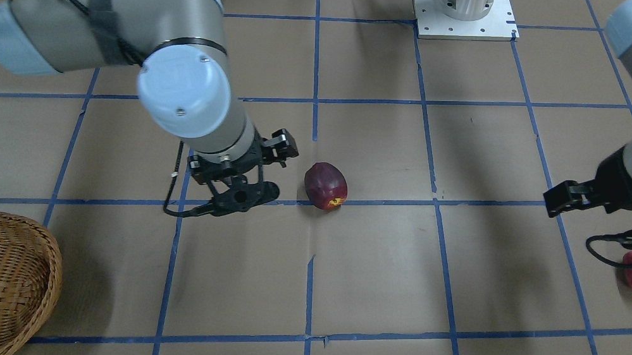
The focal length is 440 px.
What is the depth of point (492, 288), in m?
0.790
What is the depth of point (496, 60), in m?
1.052
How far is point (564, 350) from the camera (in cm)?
74.4
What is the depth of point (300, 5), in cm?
110.5
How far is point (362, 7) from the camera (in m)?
1.113
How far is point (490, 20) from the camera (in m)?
1.100
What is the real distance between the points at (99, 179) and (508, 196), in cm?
80.4
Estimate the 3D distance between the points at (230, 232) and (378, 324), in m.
0.314
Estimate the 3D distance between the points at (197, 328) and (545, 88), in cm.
87.7
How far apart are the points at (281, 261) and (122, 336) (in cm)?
27.8
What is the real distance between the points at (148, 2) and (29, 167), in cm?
63.0
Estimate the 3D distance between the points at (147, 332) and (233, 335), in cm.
13.9
